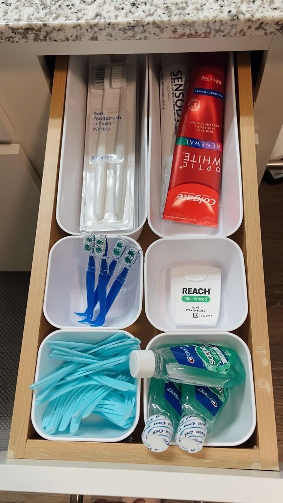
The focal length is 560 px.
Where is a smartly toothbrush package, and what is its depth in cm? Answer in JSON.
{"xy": [110, 145], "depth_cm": 61.0}
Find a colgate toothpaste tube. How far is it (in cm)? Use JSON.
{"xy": [199, 146], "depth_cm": 59.0}
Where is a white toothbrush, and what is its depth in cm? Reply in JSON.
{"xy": [109, 102], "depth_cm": 61.9}
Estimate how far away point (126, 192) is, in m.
0.604
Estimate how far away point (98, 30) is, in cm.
49.3
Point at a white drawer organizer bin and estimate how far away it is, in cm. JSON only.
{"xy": [77, 146], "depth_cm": 60.6}
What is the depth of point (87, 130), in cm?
62.1
